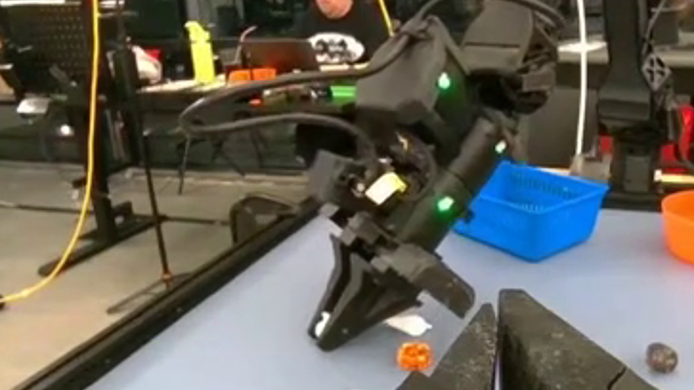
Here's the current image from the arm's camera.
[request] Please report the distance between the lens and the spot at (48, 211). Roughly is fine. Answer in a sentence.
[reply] From the lens, the spot at (48, 211) is about 347 centimeters away.
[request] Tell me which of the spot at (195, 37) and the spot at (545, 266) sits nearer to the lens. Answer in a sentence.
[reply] Between the spot at (195, 37) and the spot at (545, 266), the one that comes first in depth is the spot at (545, 266).
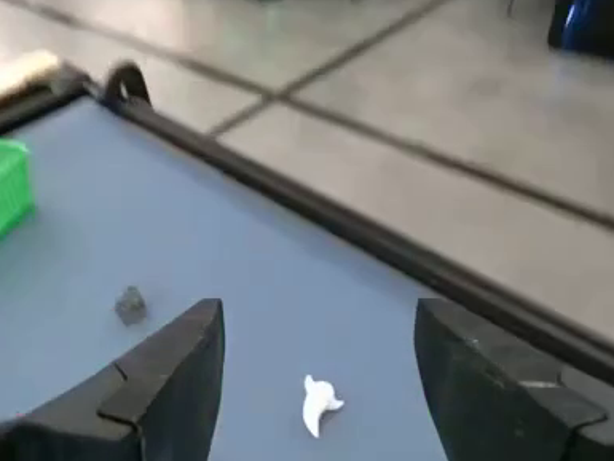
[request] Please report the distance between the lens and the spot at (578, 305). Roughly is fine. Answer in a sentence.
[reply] From the lens, the spot at (578, 305) is about 131 centimeters away.
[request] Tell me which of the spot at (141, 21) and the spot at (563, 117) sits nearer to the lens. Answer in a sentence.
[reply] Between the spot at (141, 21) and the spot at (563, 117), the one that comes first in depth is the spot at (563, 117).
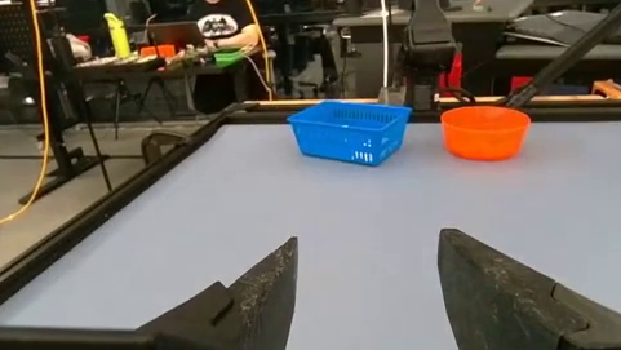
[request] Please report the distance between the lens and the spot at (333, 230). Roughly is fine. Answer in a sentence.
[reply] From the lens, the spot at (333, 230) is about 43 centimeters away.
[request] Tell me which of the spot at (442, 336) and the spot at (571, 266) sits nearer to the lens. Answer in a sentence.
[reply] Between the spot at (442, 336) and the spot at (571, 266), the one that comes first in depth is the spot at (442, 336).
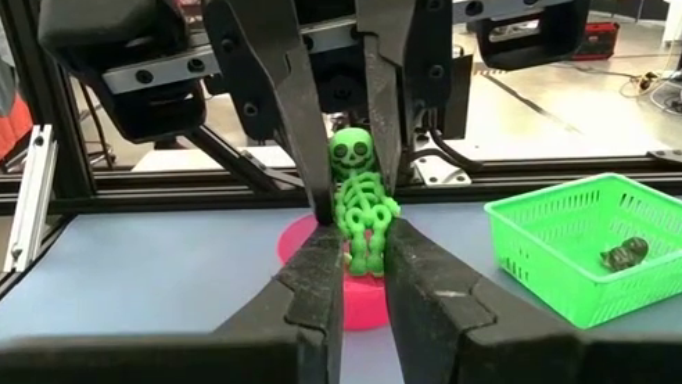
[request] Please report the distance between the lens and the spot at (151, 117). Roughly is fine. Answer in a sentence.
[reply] From the lens, the spot at (151, 117) is about 18 centimeters away.
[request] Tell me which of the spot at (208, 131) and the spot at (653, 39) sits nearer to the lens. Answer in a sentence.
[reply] Between the spot at (208, 131) and the spot at (653, 39), the one that comes first in depth is the spot at (208, 131).
